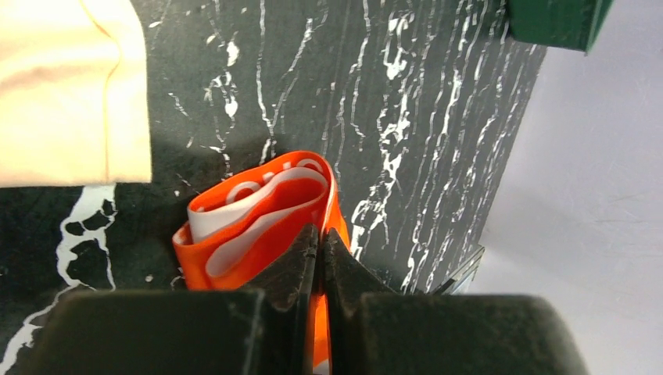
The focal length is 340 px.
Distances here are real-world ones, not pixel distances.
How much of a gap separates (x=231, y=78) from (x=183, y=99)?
2.3 cm

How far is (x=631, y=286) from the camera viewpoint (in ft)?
2.016

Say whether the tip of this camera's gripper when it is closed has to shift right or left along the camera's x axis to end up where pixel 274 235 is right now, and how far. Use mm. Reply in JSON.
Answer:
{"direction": "left", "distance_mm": 19}

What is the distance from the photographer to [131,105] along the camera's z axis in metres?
0.112

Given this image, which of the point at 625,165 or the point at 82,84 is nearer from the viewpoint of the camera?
the point at 82,84

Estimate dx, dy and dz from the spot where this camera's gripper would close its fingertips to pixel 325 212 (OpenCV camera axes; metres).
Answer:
(0.002, -0.009, -0.007)

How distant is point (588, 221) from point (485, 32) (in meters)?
0.500

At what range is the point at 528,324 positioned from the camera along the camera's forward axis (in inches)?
1.23

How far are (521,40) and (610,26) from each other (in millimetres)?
318

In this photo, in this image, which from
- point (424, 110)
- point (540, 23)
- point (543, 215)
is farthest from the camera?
point (543, 215)

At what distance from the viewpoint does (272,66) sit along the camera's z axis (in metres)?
0.156

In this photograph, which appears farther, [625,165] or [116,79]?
[625,165]

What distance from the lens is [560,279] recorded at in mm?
689

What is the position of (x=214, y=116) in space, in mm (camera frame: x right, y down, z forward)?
(-47, -32, 142)

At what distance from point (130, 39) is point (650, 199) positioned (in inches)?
30.94

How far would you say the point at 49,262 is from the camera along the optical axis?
113mm

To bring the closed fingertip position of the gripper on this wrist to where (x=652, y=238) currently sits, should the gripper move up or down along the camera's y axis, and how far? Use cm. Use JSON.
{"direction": "down", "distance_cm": 6.6}

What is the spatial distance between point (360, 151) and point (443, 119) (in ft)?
0.471

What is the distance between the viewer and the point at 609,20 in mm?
574

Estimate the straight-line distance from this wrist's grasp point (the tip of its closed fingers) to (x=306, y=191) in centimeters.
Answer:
1.9

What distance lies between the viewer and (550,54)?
2.073 ft

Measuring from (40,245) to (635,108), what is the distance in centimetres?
79.2

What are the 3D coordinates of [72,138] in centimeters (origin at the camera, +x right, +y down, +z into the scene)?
(-7.6, -1.6, 10.1)

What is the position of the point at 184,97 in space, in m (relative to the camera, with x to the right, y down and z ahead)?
(-0.054, -0.036, 0.129)

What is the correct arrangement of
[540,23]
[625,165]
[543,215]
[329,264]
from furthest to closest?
[543,215] > [625,165] > [540,23] > [329,264]

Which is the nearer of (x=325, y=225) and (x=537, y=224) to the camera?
(x=325, y=225)

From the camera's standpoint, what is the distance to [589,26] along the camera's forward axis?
329 mm
